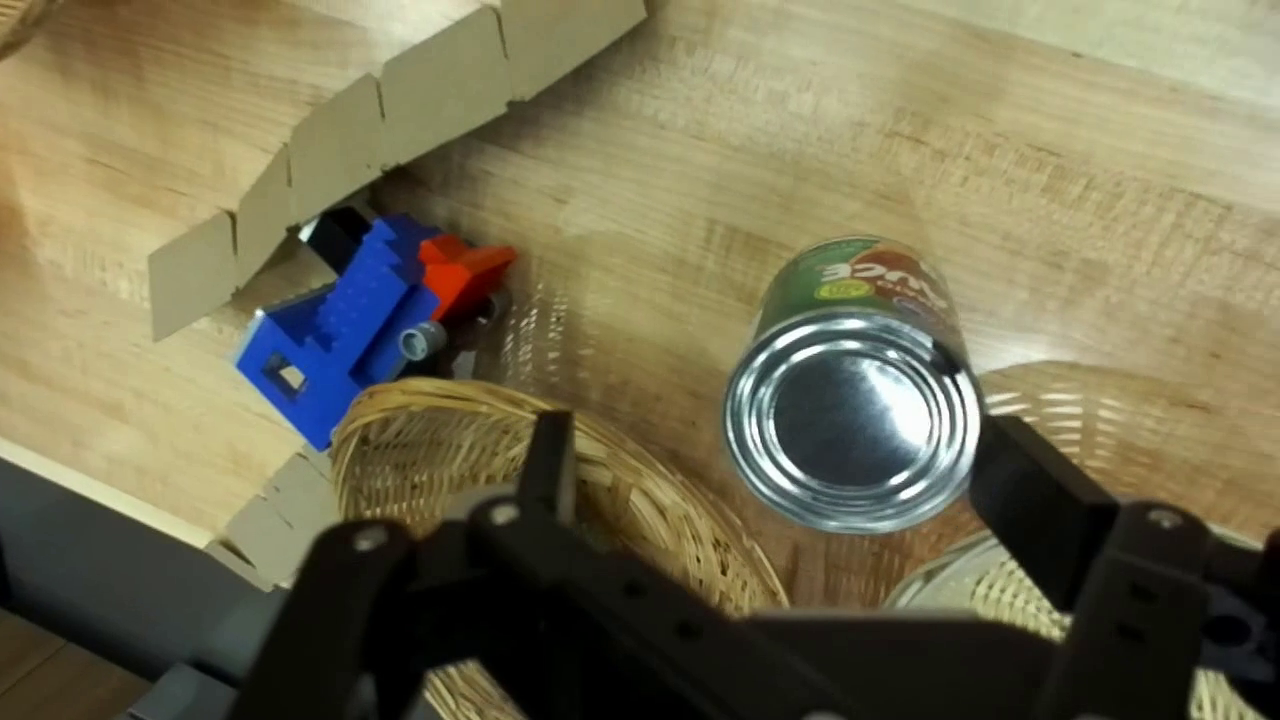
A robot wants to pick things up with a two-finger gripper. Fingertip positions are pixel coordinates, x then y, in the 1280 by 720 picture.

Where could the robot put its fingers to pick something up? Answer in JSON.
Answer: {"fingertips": [[703, 366], [998, 400]]}

